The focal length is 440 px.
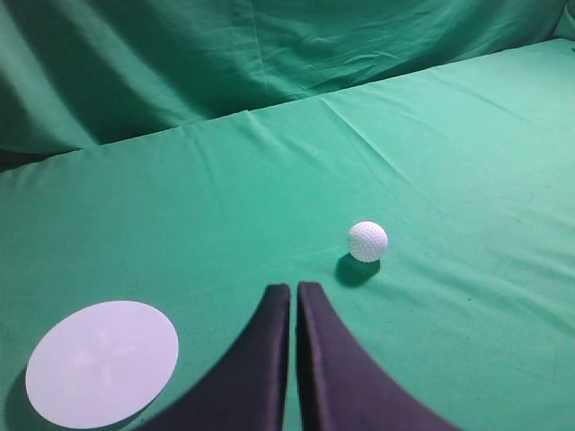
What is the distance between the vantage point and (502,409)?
0.296 meters

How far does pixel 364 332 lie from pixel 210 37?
0.420 m

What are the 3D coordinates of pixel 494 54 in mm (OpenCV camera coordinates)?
(342, -249, 746)

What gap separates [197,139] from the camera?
23.11 inches

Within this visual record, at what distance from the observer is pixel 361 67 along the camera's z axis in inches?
26.85

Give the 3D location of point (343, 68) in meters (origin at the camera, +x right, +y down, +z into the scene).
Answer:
(0.081, -0.203, 0.671)

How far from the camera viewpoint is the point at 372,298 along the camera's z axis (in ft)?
1.232

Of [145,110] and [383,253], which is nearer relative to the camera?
[383,253]

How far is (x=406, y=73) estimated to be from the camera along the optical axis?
0.724 metres

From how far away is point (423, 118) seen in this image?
59.7cm

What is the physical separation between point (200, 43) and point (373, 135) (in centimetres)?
25.3

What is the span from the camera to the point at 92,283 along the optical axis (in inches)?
15.90

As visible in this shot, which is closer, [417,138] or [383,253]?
[383,253]

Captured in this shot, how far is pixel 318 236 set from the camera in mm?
438

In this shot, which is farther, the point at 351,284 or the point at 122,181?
the point at 122,181

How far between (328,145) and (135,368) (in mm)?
343

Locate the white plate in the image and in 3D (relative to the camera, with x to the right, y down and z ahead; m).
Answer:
(101,361), at (-0.143, 0.120, 0.337)

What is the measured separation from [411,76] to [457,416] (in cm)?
52.7
